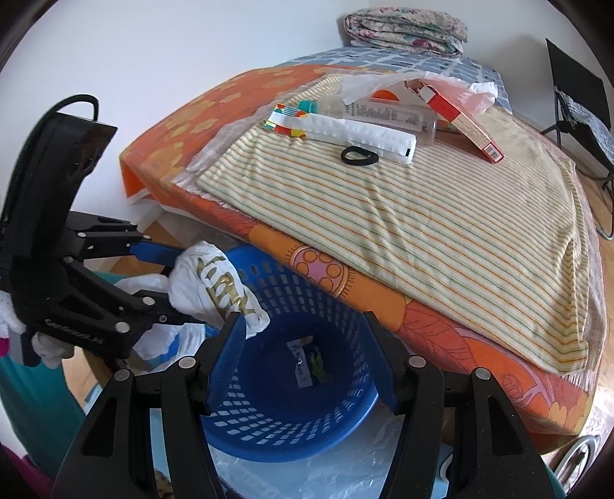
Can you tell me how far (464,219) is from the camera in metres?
0.187

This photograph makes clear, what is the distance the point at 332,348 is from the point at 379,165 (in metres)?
0.317

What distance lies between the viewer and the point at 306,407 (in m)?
0.343

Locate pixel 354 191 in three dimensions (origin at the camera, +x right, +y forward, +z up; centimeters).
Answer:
(5.3, 22.7, 6.4)

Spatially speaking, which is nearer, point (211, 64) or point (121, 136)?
point (121, 136)

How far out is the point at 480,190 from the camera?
0.661 ft

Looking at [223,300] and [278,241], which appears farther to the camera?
[278,241]

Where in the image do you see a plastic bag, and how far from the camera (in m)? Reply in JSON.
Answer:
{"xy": [471, 91], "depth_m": 0.173}

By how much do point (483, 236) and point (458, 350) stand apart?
111 mm

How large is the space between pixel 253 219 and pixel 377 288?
0.456 feet

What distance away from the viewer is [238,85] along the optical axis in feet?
2.022

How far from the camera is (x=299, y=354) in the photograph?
41.6 centimetres

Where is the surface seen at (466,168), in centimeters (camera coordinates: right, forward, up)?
(20.0, 22.2, 10.4)

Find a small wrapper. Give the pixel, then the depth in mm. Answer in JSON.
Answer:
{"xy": [307, 364], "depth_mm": 401}

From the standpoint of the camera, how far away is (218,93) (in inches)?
24.15

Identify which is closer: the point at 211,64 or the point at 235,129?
the point at 235,129

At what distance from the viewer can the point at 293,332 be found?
437mm

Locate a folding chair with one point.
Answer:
[576,119]

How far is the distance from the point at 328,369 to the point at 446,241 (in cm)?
30.7

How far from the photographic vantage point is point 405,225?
19.7cm
